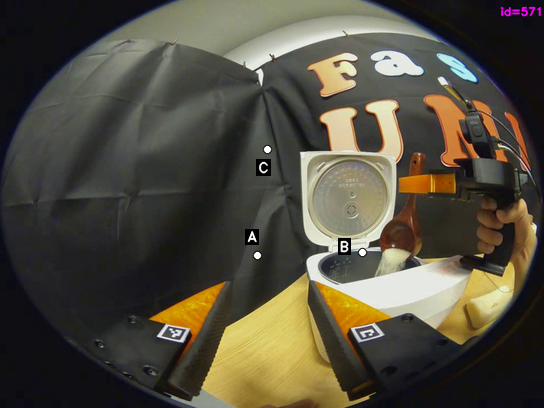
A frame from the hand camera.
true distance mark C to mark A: 574 mm
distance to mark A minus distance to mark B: 346 mm
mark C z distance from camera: 874 mm
